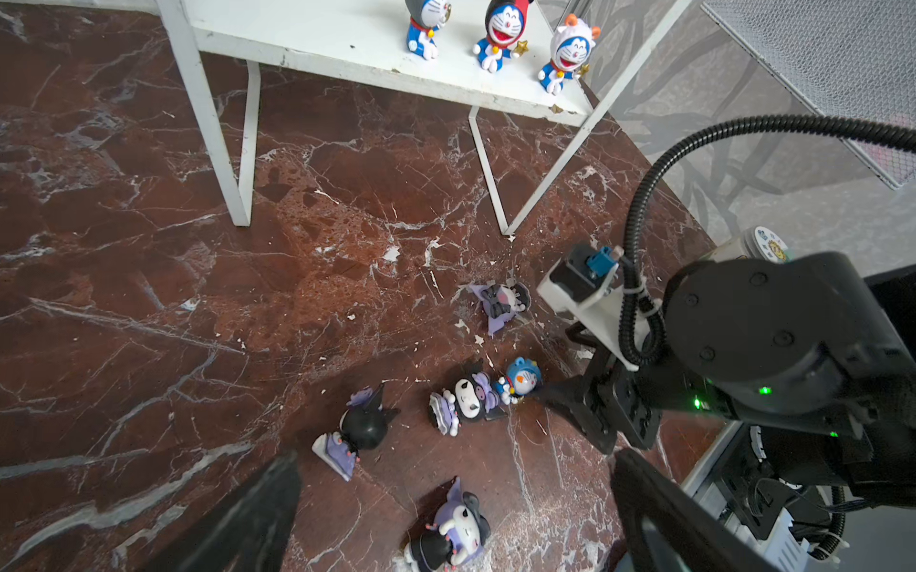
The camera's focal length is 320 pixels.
The blue-headed toy at pixel column 574, row 38 is the target; the vertical direction the purple toy at pixel column 504, row 301 needs to travel in the image is up.
Toward the blue toy at pixel column 523, row 376, the blue-headed toy at pixel column 574, row 38 must move in the image in this vertical direction: down.
Side of the blue-headed toy at pixel column 574, row 38 the gripper is on (as seen in the image): left
The gripper is, relative to the purple toy at pixel column 504, row 301 in this image, on the left.
